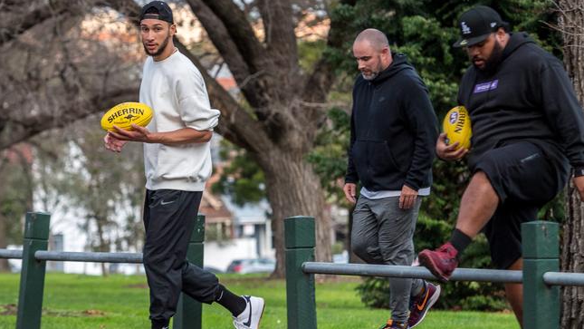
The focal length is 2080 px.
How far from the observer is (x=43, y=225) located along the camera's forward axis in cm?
1588

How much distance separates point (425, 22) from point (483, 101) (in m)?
15.2

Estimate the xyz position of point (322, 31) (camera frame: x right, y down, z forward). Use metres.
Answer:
(0.71, -3.06, 47.78)

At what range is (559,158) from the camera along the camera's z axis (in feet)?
34.8

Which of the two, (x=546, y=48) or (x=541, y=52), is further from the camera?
(x=546, y=48)

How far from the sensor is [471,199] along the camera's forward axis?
1034cm

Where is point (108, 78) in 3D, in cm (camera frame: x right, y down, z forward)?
(-381, -178, 4309)

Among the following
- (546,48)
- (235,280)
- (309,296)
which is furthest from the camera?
(235,280)

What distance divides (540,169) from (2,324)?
10.7 meters

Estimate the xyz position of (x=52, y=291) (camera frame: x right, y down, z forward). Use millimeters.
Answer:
(-4553, 2414, 39564)

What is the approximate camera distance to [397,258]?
13.4 metres

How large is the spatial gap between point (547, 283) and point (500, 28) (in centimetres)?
207

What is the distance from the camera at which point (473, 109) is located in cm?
1106

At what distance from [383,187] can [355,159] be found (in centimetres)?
50

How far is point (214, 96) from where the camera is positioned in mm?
39438

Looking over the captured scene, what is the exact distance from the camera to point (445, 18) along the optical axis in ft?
88.6

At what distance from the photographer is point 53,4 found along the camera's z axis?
121ft

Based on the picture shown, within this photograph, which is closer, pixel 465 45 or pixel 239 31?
pixel 465 45

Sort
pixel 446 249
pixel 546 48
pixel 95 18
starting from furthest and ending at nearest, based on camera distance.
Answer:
1. pixel 95 18
2. pixel 546 48
3. pixel 446 249

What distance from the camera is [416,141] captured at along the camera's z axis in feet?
43.0

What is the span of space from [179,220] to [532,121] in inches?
106

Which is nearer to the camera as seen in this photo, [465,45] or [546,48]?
[465,45]

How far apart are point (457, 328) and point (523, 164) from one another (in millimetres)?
8559
